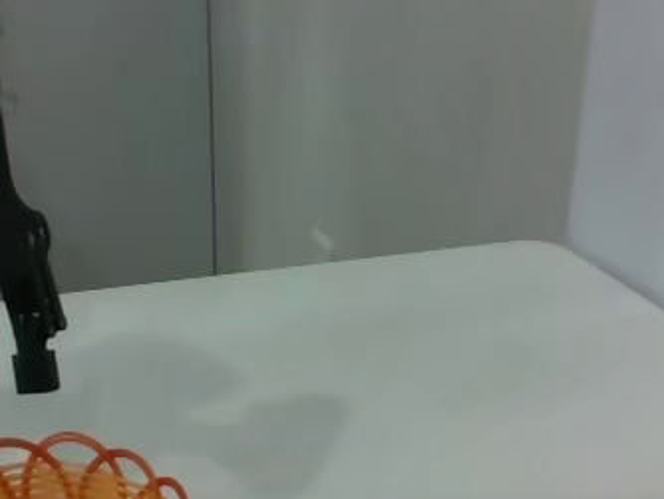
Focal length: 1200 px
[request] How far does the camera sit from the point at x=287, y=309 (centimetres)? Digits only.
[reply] 77.0
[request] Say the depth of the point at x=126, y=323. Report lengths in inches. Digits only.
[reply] 29.0
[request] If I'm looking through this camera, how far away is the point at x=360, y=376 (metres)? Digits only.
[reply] 0.687
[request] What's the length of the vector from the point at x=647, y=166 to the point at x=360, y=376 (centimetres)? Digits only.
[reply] 25.7
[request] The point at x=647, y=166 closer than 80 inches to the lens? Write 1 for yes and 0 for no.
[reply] 1
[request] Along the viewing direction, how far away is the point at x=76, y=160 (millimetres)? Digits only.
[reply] 1955
